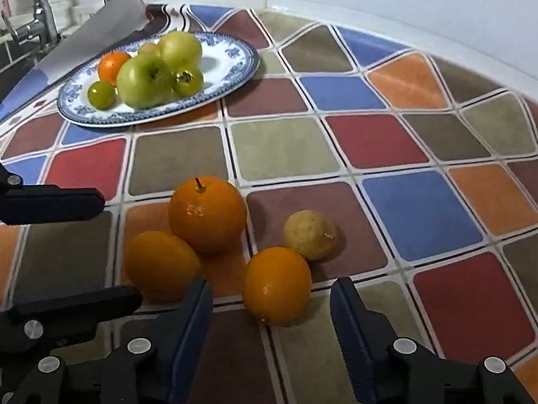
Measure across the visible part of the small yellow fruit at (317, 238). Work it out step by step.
Physical size ~ 2.8 cm
Edges: (287, 219), (334, 249)
Size in the image = sqrt((334 - 287)**2 + (249 - 219)**2) = 56 px
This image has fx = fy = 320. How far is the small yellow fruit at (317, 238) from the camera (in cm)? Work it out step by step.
Depth = focal length * physical size / size in the image = 320 * 2.8 / 56 = 16.0 cm
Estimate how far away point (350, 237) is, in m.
0.179
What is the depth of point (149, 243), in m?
0.139
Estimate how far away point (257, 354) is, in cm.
13.3
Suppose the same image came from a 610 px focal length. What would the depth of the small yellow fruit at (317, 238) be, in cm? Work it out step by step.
Depth = focal length * physical size / size in the image = 610 * 2.8 / 56 = 30.5 cm
